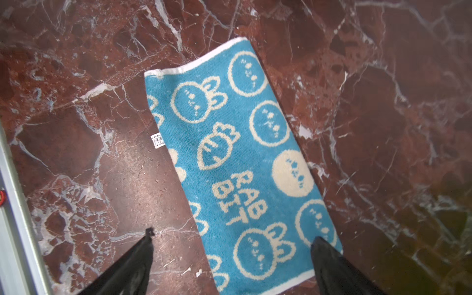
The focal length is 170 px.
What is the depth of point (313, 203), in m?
0.185
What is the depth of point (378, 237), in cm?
20.8
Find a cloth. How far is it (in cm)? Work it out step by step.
Pixel: (261, 216)
Edges: (185, 192), (299, 149)
Apparent span = sqrt((299 - 185)^2 + (192 - 149)^2) = 122 px
Real span ≈ 13.8 cm
Depth = focal length * real span / apparent span = 170 * 13.8 / 122 = 19.2 cm
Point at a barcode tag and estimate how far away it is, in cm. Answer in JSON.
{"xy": [158, 141], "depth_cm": 20.7}
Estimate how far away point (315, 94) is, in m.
0.226
